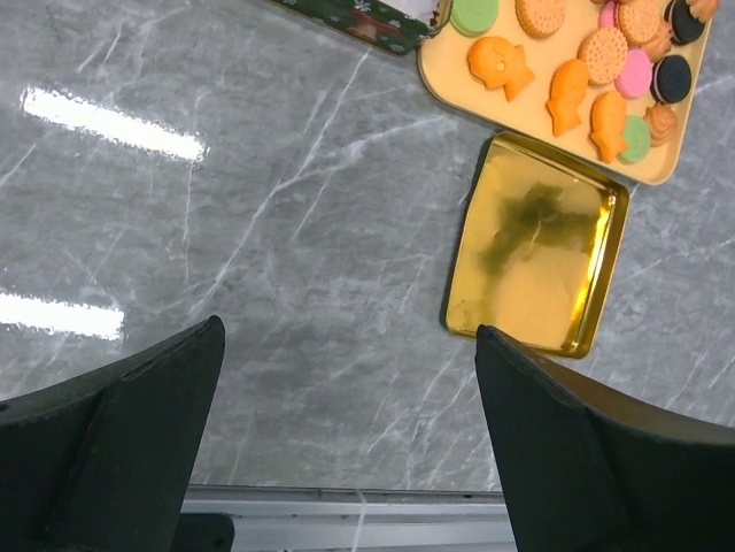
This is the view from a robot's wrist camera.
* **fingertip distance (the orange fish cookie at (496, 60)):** 0.296 m
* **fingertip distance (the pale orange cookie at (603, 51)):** 0.392 m
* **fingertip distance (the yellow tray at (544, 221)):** 0.319 m
